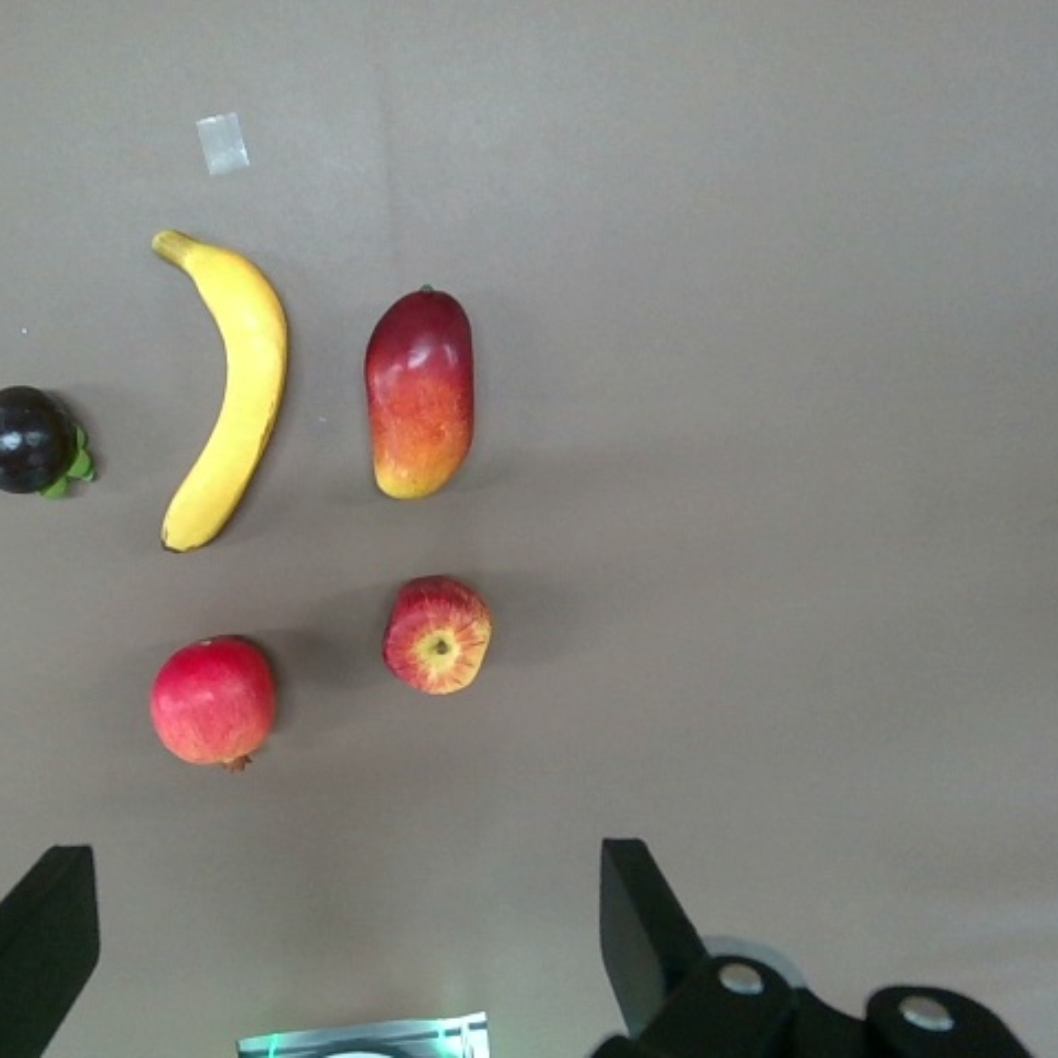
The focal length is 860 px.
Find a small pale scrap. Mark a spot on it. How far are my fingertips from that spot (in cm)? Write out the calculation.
Where the fingertips would meet: pixel (354, 861), depth ~ 16.4 cm
Small pale scrap: pixel (221, 142), depth ~ 48.6 cm
Ahead = object depth - fingertip depth = 48.6 - 16.4 = 32.2 cm
Right of the fingertips ~ -9.6 cm
Down from the fingertips ~ -28.9 cm
Distance = sqrt(ahead**2 + right**2 + down**2) = sqrt(32.2**2 + (-9.6)**2 + (-28.9)**2) = 44.3 cm
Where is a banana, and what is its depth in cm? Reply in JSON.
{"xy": [247, 309], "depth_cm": 48.5}
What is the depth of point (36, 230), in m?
0.495
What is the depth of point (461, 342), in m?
0.477
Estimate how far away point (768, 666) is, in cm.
59.1
